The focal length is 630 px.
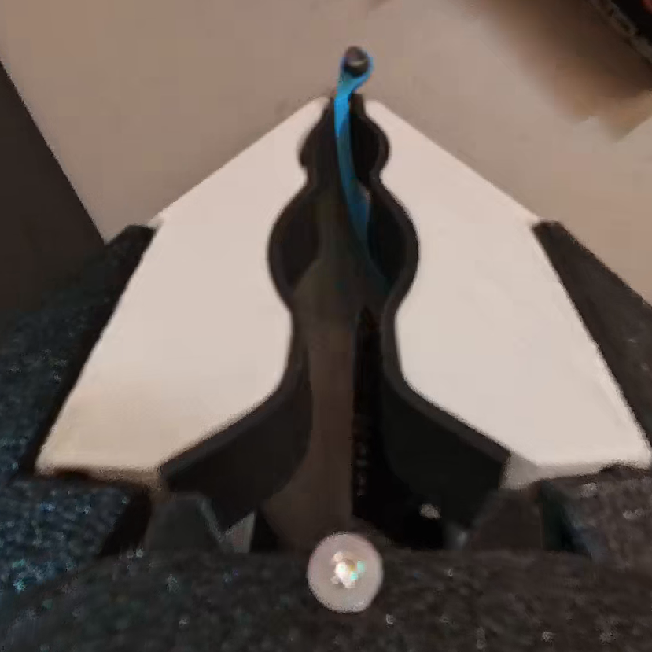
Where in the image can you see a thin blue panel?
(351, 180)

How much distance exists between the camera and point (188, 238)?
0.093 m

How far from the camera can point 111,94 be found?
0.156m

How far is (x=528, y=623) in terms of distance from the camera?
55mm

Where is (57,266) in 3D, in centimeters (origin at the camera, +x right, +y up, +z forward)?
(-6.2, 1.6, 15.2)

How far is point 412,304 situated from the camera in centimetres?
8.3

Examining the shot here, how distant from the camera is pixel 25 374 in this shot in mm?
78

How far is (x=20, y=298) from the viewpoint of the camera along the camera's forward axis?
0.148m

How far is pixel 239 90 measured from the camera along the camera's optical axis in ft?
0.506

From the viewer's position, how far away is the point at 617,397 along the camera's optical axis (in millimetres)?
73
